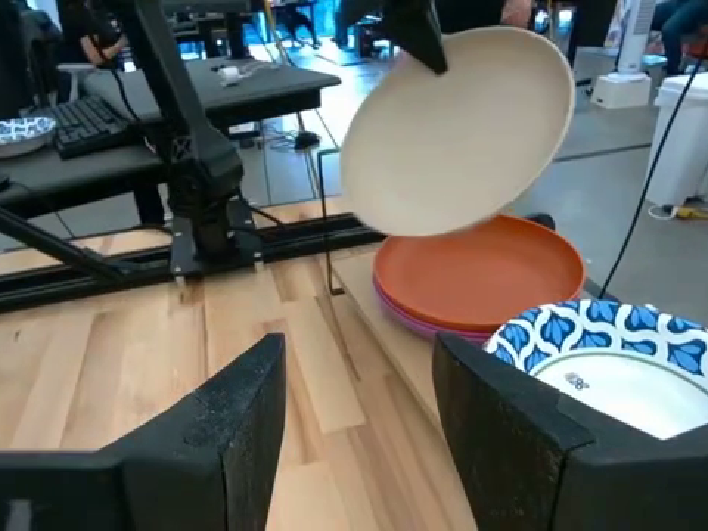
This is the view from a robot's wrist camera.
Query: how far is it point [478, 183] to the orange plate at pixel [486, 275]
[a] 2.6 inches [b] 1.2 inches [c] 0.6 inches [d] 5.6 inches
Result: [d] 5.6 inches
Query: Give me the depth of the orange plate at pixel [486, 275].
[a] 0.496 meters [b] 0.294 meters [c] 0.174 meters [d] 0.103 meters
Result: [a] 0.496 meters
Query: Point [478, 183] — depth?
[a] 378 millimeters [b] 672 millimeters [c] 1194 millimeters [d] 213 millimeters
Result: [a] 378 millimeters
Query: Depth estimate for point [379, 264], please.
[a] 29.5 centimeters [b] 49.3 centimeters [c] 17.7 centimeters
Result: [b] 49.3 centimeters
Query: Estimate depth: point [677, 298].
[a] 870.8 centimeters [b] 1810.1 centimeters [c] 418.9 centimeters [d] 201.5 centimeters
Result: [d] 201.5 centimeters
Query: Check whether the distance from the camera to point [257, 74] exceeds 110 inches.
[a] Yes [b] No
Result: [b] No
